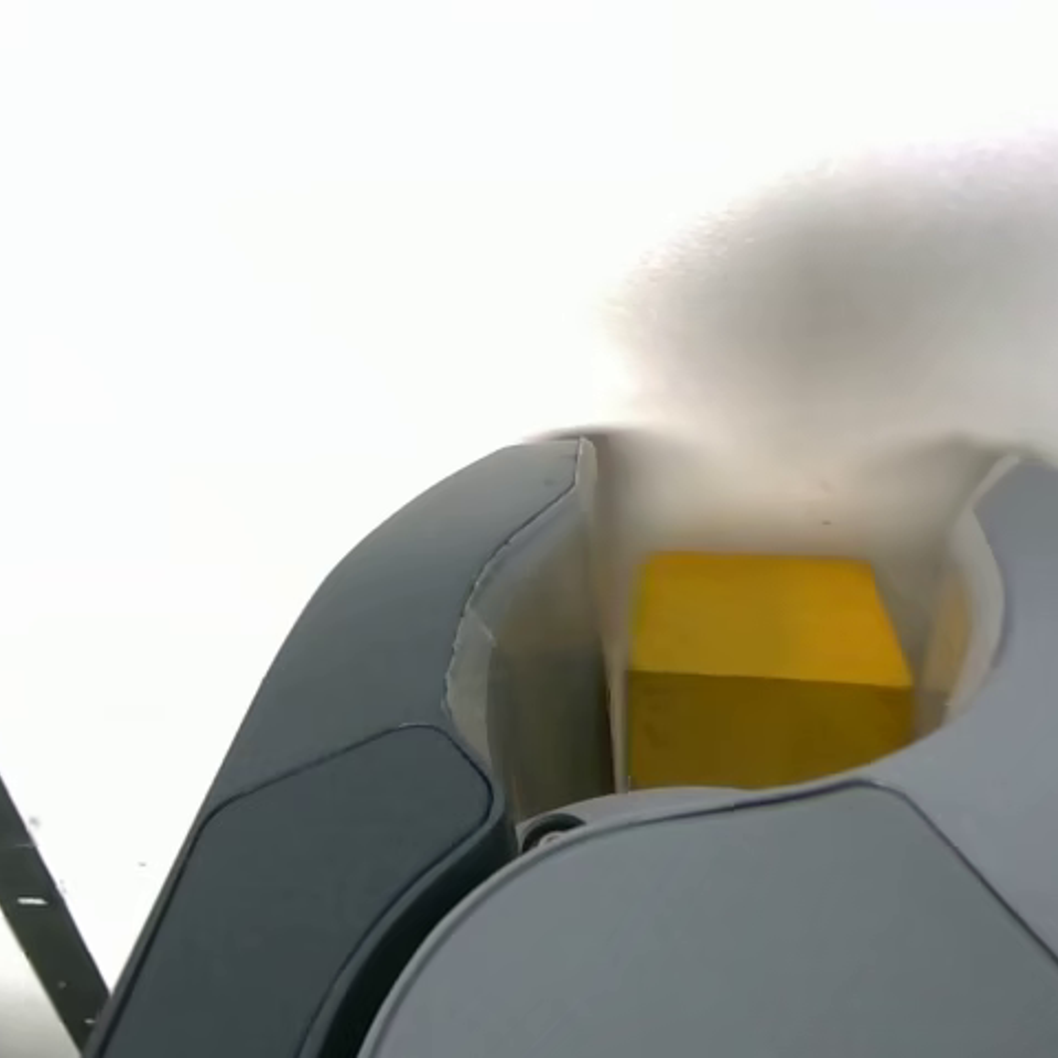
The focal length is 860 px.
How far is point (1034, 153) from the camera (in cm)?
12.4
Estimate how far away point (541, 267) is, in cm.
14.0
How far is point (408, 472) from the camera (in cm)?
15.8
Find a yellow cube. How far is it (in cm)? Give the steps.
Location: (765, 677)
Opposite edges: (629, 671), (907, 671)
Size in the image = 907 - 629 = 278 px
Actual size ≈ 3.9 cm
Distance = focal length · actual size / size in the image = 860 · 3.9 / 278 = 12.1 cm
